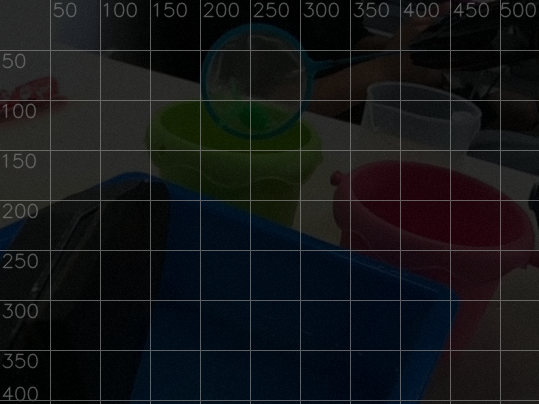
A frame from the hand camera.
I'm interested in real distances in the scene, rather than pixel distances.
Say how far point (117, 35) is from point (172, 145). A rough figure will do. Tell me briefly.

About 72 cm apart.

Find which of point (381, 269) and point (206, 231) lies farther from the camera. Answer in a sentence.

Point (206, 231) is further.

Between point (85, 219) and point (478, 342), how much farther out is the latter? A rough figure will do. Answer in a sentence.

That's about 26 cm.

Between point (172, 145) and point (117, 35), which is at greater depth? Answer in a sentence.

The farther one is point (117, 35).

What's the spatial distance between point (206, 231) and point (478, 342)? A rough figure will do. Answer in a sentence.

It's about 18 cm.

